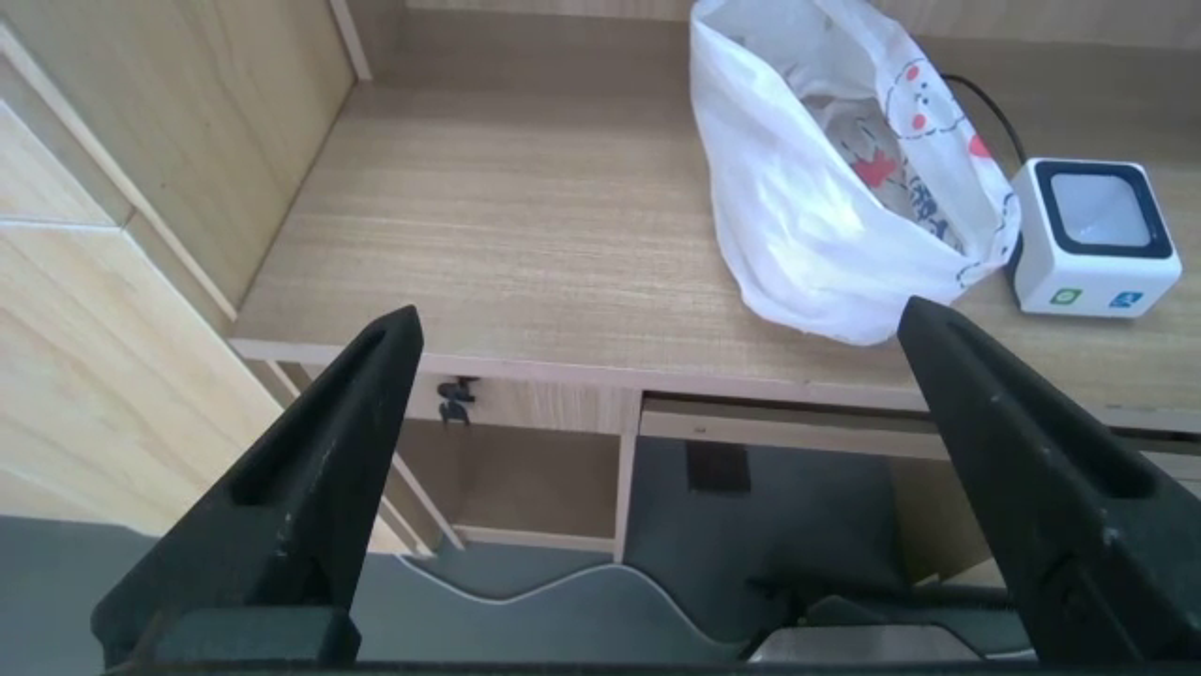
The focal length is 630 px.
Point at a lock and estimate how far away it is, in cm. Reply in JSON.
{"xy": [451, 400], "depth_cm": 50.8}
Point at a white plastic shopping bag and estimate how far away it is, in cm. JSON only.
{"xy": [826, 190], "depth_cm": 39.8}
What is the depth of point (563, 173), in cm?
56.9
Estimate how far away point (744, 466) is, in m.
1.17
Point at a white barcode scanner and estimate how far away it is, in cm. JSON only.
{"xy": [1098, 237], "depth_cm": 45.6}
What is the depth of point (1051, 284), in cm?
46.0
